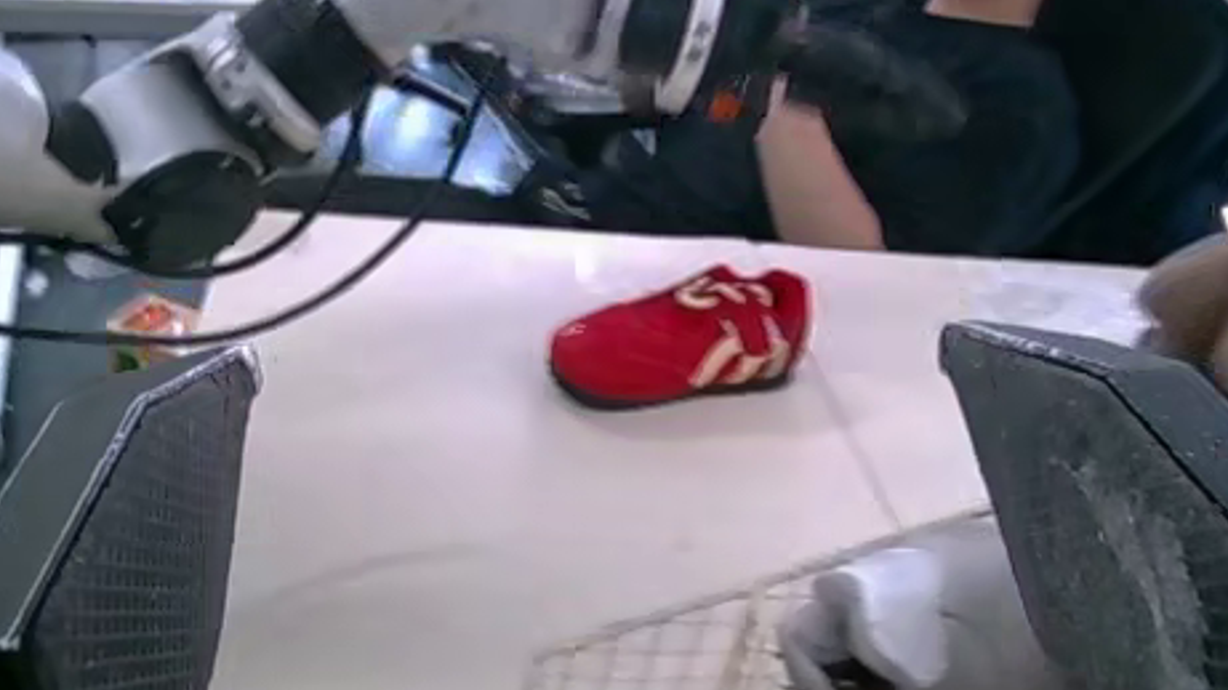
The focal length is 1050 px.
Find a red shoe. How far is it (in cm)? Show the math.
Pixel: (725, 331)
Edges: (548, 355), (807, 319)
Size in the image = sqrt((807 - 548)**2 + (355 - 319)**2) = 261 px
Physical size ~ 15.6 cm
Depth = focal length * physical size / size in the image = 1050 * 15.6 / 261 = 62.8 cm
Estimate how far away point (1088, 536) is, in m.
0.078
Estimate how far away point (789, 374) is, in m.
0.659
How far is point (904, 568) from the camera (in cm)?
25.7
